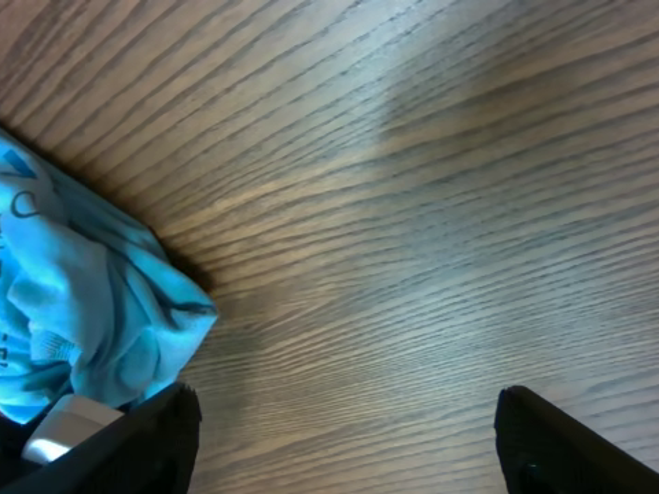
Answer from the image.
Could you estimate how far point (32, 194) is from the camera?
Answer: about 9 inches
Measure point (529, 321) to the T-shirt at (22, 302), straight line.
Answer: about 10 inches
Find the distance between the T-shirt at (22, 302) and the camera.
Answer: about 8 inches
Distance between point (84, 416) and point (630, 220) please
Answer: about 9 inches
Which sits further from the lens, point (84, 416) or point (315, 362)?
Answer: point (315, 362)
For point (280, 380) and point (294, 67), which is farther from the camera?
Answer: point (280, 380)
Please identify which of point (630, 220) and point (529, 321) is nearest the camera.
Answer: point (630, 220)
